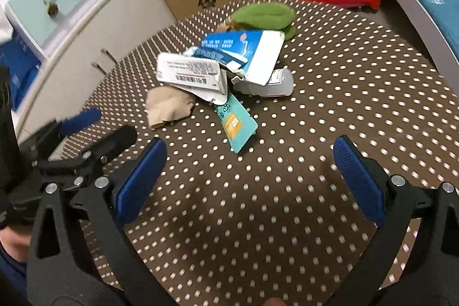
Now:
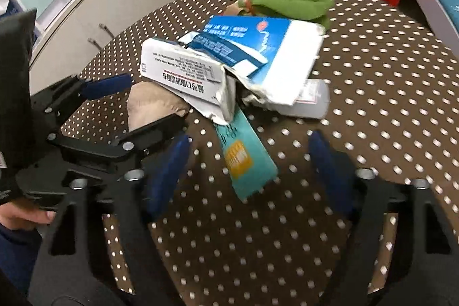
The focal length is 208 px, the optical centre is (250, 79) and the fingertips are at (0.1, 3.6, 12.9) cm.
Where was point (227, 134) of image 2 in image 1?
[224, 110]
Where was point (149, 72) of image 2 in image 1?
[165, 77]
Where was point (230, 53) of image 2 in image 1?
[222, 58]
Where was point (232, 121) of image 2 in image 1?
[226, 101]
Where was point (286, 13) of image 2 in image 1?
[259, 26]
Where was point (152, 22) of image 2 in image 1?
[156, 43]
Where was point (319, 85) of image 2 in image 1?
[283, 71]
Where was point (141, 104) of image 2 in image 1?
[158, 103]
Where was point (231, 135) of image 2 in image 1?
[226, 110]
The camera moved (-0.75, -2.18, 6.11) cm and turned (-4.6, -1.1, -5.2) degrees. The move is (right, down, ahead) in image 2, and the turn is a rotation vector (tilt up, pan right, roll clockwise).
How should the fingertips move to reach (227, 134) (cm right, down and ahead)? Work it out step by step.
Match in image 1: (224, 110)
Lens distortion: small
Corrected for the turn = (224, 110) rotated by (4.6, 1.1, 5.2) degrees = (226, 91)
Shift in y = 91 - 134 = -43 px
Pixels from centre = 91 - 79 = 12 px
Depth = (focal length × move down - pixels from centre × move ahead) / shift = (208 × (-2.18) - 12 × 6.11) / (-43) = (-453.44 - 73.32) / (-43) = -526.76 / (-43) = 12.3 cm
Right of the camera = (x - centre x) × depth / focal length = (227 - 250) × 12.3 / 208 = -1.4 cm
Down from the camera = (y - centre y) × depth / focal length = (134 - 79) × 12.3 / 208 = 3.3 cm
Offset = (right, down, depth) - fingertips = (-1.4, 3.3, 12.3) - (0.1, 3.6, 12.9) = (-1.5, -0.3, -0.6) cm
Between the fingers? yes
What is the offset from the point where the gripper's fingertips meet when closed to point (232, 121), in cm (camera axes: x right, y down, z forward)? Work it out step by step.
Match in image 1: (226, 101)
Lens distortion: small
Corrected for the turn = (226, 101) rotated by (4.6, 1.1, 5.2) degrees = (229, 82)
Shift in y = 82 - 121 = -39 px
Pixels from centre = 82 - 79 = 3 px
Depth = (focal length × move down - pixels from centre × move ahead) / shift = (208 × (-2.18) - 3 × 6.11) / (-39) = (-453.44 - 18.33) / (-39) = -471.77 / (-39) = 12.1 cm
Right of the camera = (x - centre x) × depth / focal length = (232 - 250) × 12.1 / 208 = -1.0 cm
Down from the camera = (y - centre y) × depth / focal length = (121 - 79) × 12.1 / 208 = 2.4 cm
Offset = (right, down, depth) - fingertips = (-1.0, 2.4, 12.1) - (0.1, 3.6, 12.9) = (-1.1, -1.2, -0.8) cm
Between the fingers? maybe
